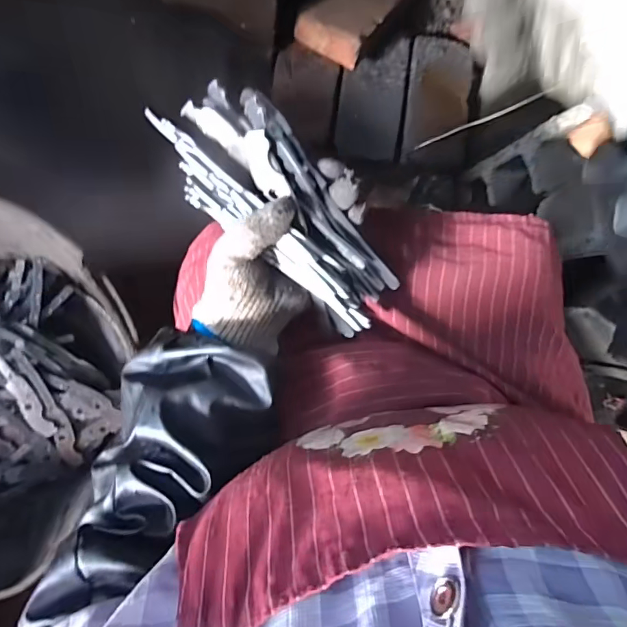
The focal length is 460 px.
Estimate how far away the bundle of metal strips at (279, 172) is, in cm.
34.4
